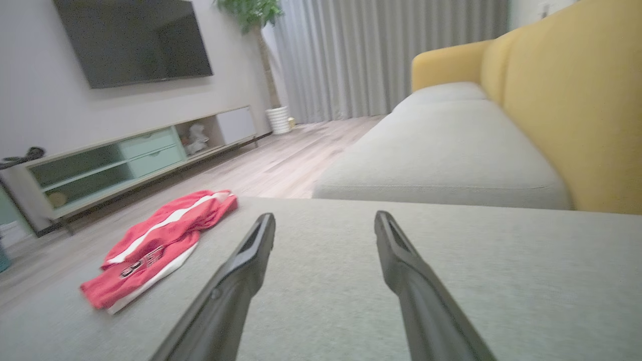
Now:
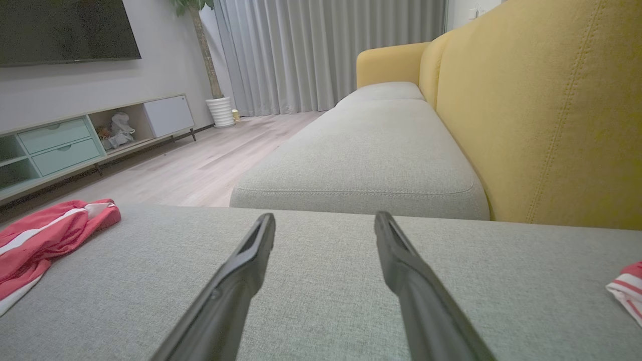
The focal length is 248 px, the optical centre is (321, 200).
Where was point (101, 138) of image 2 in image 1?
[183, 145]
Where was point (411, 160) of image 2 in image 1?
[487, 158]
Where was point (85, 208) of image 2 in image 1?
[214, 196]
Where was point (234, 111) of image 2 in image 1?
[291, 119]
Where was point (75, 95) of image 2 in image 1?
[162, 109]
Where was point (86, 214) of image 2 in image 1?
[216, 200]
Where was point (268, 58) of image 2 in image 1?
[322, 67]
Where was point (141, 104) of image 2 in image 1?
[215, 115]
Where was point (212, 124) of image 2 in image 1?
[271, 132]
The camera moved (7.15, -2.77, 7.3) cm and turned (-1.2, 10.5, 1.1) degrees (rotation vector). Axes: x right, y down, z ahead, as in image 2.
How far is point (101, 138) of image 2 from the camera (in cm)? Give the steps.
Match in image 1: (183, 145)
Lens distortion: too large to triangulate
Depth ≈ 198.9 cm
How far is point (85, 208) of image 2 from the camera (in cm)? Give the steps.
Match in image 1: (214, 196)
Lens distortion: too large to triangulate
Depth ≈ 38.4 cm
